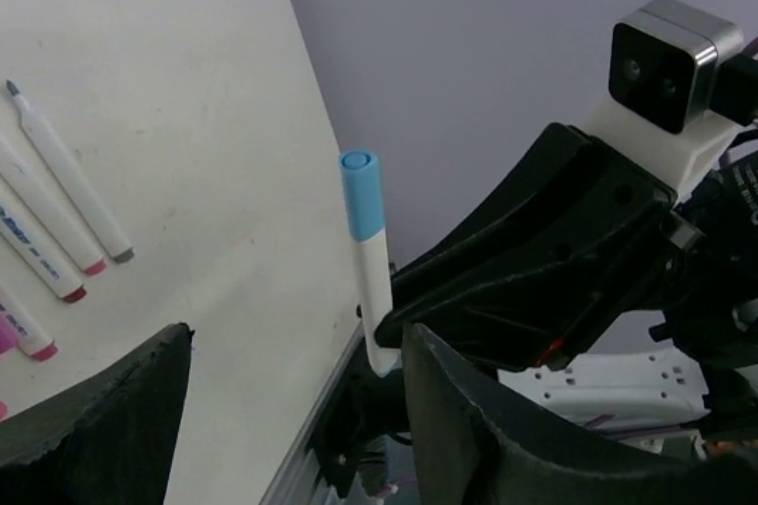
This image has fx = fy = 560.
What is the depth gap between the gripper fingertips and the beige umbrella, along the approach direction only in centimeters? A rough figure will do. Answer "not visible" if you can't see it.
not visible

